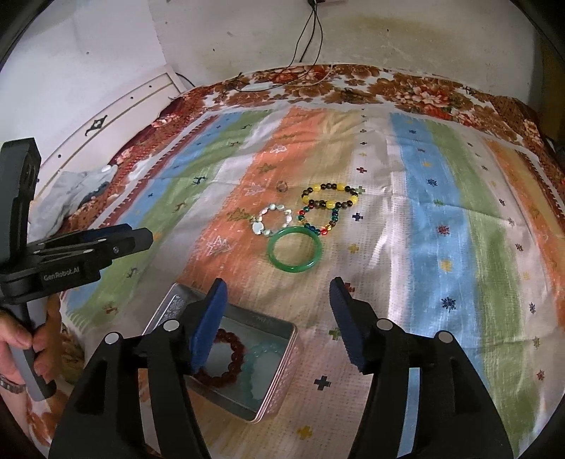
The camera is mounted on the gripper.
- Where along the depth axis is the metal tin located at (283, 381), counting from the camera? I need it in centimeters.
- 14.5 cm
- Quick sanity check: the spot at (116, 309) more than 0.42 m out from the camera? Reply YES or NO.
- NO
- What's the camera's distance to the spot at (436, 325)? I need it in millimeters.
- 187 mm
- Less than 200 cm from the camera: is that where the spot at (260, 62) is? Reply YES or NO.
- YES
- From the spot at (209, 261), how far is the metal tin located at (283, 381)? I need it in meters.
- 0.206 m
